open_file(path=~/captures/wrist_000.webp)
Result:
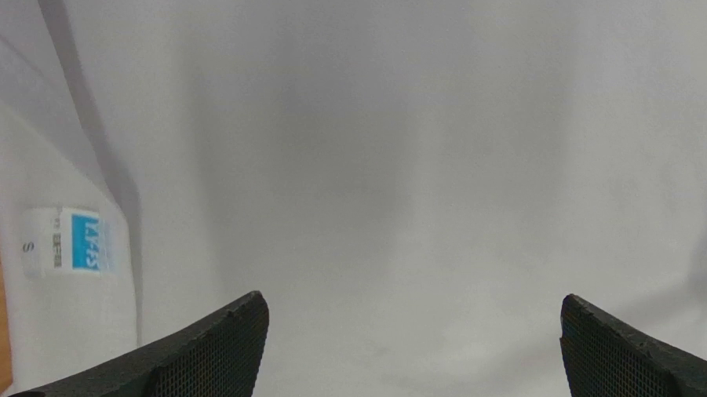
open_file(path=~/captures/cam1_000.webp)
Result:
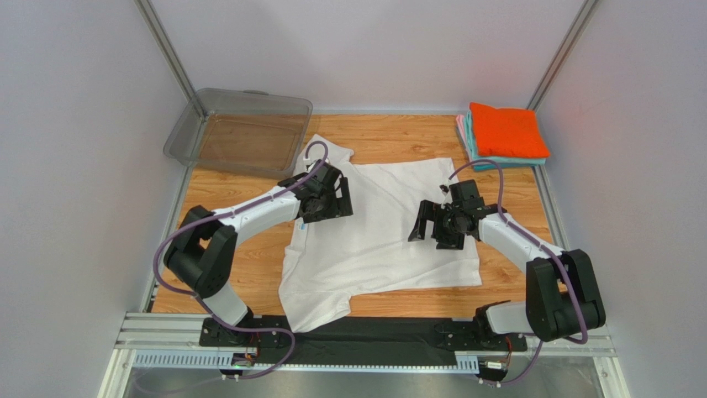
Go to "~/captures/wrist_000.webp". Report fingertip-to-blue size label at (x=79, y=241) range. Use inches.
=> about 5.1 inches
